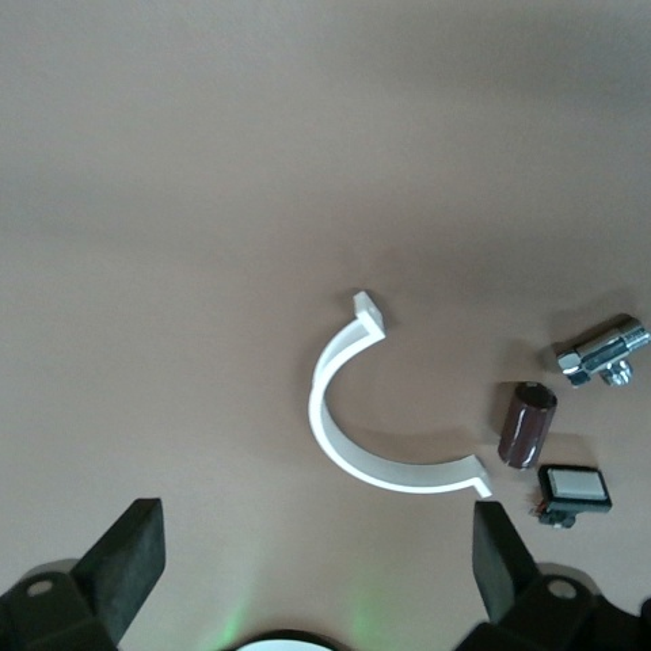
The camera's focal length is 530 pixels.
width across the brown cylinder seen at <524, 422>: 30 millimeters.
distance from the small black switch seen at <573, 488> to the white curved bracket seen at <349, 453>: 178 millimeters.
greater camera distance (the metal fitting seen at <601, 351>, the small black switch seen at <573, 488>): The small black switch.
